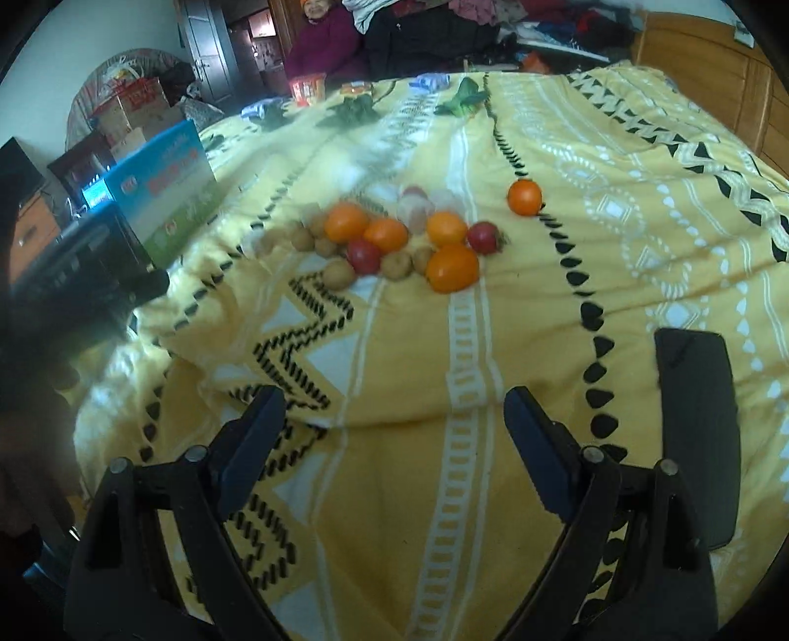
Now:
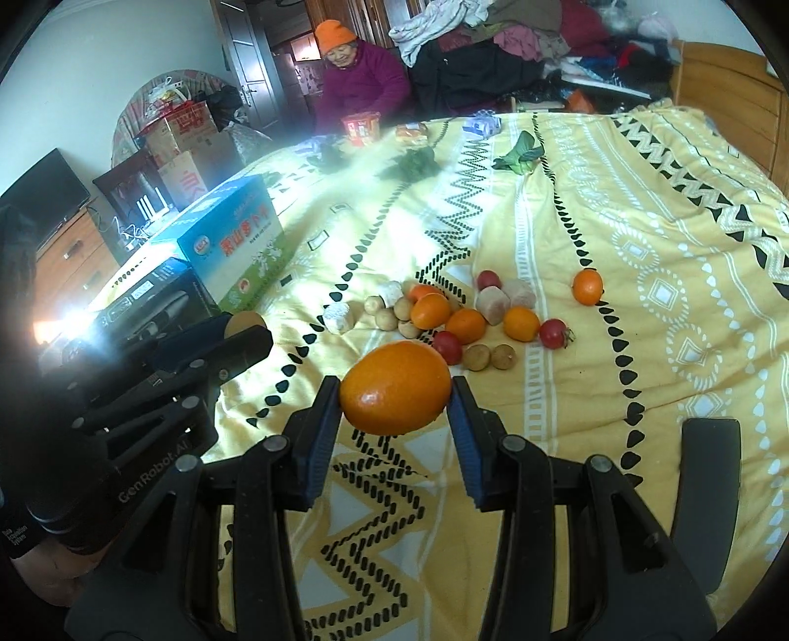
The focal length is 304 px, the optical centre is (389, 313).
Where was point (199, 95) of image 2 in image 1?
[152, 72]
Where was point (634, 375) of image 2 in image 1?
[585, 277]
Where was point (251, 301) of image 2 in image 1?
[178, 243]
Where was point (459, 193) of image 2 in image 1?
[396, 133]
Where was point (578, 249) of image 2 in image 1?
[517, 171]
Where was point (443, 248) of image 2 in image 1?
[369, 173]
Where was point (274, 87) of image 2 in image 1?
[228, 62]
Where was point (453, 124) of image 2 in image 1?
[401, 82]
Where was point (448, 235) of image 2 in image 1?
[377, 164]
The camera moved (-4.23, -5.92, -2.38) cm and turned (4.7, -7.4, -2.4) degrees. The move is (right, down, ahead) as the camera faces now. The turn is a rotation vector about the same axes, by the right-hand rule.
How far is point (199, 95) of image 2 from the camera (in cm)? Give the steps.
Same point in image 1: (152, 72)
Lens distortion: too large to triangulate
Depth by eye ≈ 131.9 cm
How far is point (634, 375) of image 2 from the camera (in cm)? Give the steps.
Same point in image 1: (585, 277)
Lens distortion: too large to triangulate
Depth by eye ≈ 19.3 cm
